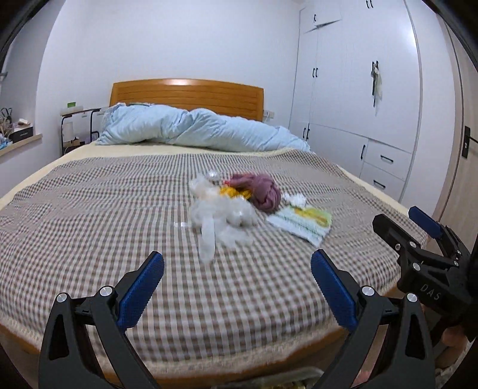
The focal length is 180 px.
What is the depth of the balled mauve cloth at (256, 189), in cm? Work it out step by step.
Real size ≈ 6.7 cm
Edge pixels: (250, 197), (268, 175)
Size in the image = √((268 - 250)² + (197 - 175)²) = 28 px
Depth = focal length × real size / size in the image = 180 × 6.7 / 28 = 43.1 cm
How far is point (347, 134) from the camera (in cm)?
135.6
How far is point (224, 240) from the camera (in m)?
0.287
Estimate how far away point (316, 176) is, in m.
0.735
